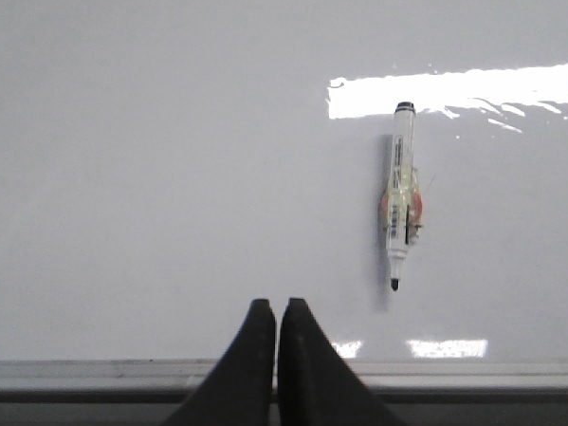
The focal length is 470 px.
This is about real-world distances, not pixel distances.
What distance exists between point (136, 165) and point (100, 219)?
0.159 ft

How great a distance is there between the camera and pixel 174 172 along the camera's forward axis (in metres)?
0.360

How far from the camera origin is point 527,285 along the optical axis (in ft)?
1.106

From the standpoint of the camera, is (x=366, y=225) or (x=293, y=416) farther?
(x=366, y=225)

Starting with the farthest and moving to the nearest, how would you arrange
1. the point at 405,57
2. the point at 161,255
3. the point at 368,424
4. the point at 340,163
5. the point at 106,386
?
1. the point at 405,57
2. the point at 340,163
3. the point at 161,255
4. the point at 106,386
5. the point at 368,424

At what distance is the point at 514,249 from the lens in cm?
34.5

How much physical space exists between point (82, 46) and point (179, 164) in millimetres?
137

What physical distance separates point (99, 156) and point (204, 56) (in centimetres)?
11.9

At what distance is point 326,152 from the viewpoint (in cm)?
36.5

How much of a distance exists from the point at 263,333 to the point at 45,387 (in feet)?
0.923

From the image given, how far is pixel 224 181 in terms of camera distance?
0.358 meters

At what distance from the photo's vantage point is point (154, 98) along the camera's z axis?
1.238 feet

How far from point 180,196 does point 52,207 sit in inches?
3.73

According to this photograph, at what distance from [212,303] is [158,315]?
0.038 meters

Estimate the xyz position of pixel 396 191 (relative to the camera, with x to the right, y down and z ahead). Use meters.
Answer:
(0.080, -0.015, 0.331)

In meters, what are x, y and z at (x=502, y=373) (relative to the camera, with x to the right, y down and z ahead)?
(0.144, 0.106, 0.317)

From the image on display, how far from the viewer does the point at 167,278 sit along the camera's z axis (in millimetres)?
336

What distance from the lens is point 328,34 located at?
39.4 centimetres

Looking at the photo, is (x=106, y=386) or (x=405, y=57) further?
(x=405, y=57)

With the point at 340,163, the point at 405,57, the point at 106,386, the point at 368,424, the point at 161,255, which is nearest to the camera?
the point at 368,424

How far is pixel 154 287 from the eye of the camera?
334mm

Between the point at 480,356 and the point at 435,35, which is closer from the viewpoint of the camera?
the point at 480,356

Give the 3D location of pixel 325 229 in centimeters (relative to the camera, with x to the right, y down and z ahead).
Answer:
(3.1, 1.2, 34.8)
